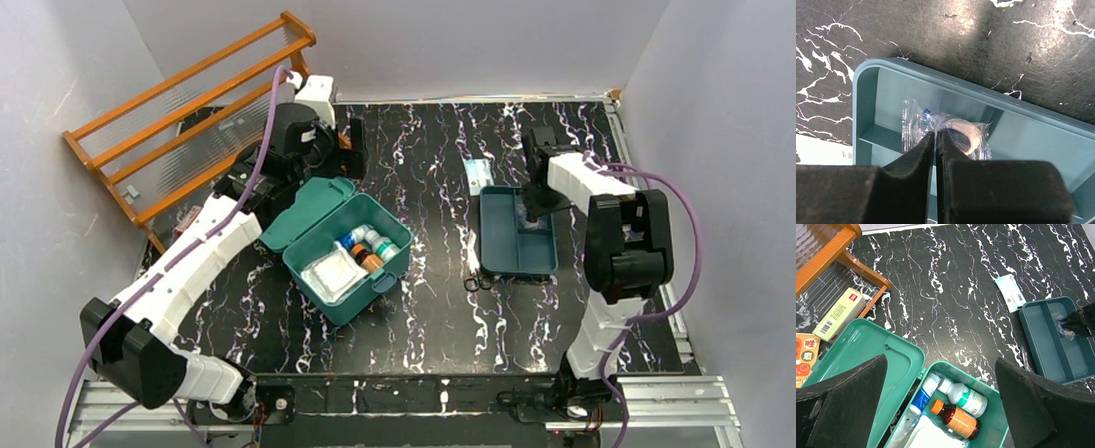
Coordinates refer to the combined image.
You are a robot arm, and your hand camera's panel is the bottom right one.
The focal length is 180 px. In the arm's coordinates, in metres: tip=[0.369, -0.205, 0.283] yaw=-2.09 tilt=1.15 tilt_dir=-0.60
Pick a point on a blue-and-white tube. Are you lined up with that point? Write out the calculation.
Blue-and-white tube: at (924, 393)
Going straight down, the gripper lands at: (925, 373)
Error right in the picture ≈ 0.007 m
Error up in the picture ≈ -0.032 m
Picture right, in the arm's axes = (cos(yaw), sin(yaw)) = (cos(-2.09), sin(-2.09)) = (-0.496, -0.868)
Picture up, in the arm's axes = (-sin(yaw), cos(yaw)) = (0.868, -0.496)
Move = error right × picture right + error up × picture up = 0.007 × (-0.496, -0.868) + (-0.032) × (0.868, -0.496) = (-0.031, 0.010) m
Target = tip + move = (0.369, -0.205) + (-0.031, 0.010) = (0.338, -0.195) m
Distance to move = √((-0.031)² + 0.010²) = 0.033 m
Lined up (within 0.02 m)? 0.033 ≥ 0.02, so no
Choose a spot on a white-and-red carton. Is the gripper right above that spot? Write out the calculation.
White-and-red carton: at (840, 313)
Going straight down, the gripper lands at: (925, 373)
Error right in the picture ≈ -0.161 m
Error up in the picture ≈ 0.116 m
Picture right, in the arm's axes = (cos(yaw), sin(yaw)) = (cos(-2.09), sin(-2.09)) = (-0.496, -0.868)
Picture up, in the arm's axes = (-sin(yaw), cos(yaw)) = (0.868, -0.496)
Move = error right × picture right + error up × picture up = -0.161 × (-0.496, -0.868) + 0.116 × (0.868, -0.496) = (0.181, 0.082) m
Target = tip + move = (0.369, -0.205) + (0.181, 0.082) = (0.550, -0.123) m
Distance to move = √(0.181² + 0.082²) = 0.199 m
Lined up (within 0.02 m)? 0.199 ≥ 0.02, so no
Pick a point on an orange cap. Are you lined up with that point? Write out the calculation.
Orange cap: at (937, 406)
Going straight down, the gripper lands at: (925, 373)
Error right in the picture ≈ 0.033 m
Error up in the picture ≈ -0.055 m
Picture right, in the arm's axes = (cos(yaw), sin(yaw)) = (cos(-2.09), sin(-2.09)) = (-0.496, -0.868)
Picture up, in the arm's axes = (-sin(yaw), cos(yaw)) = (0.868, -0.496)
Move = error right × picture right + error up × picture up = 0.033 × (-0.496, -0.868) + (-0.055) × (0.868, -0.496) = (-0.064, -0.001) m
Target = tip + move = (0.369, -0.205) + (-0.064, -0.001) = (0.305, -0.206) m
Distance to move = √((-0.064)² + (-0.001)²) = 0.064 m
Lined up (within 0.02 m)? 0.064 ≥ 0.02, so no
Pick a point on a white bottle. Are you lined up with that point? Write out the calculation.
White bottle: at (966, 396)
Going straight down, the gripper lands at: (925, 373)
Error right in the picture ≈ 0.089 m
Error up in the picture ≈ -0.037 m
Picture right, in the arm's axes = (cos(yaw), sin(yaw)) = (cos(-2.09), sin(-2.09)) = (-0.496, -0.868)
Picture up, in the arm's axes = (-sin(yaw), cos(yaw)) = (0.868, -0.496)
Move = error right × picture right + error up × picture up = 0.089 × (-0.496, -0.868) + (-0.037) × (0.868, -0.496) = (-0.076, -0.059) m
Target = tip + move = (0.369, -0.205) + (-0.076, -0.059) = (0.293, -0.264) m
Distance to move = √((-0.076)² + (-0.059)²) = 0.096 m
Lined up (within 0.02 m)? 0.096 ≥ 0.02, so no
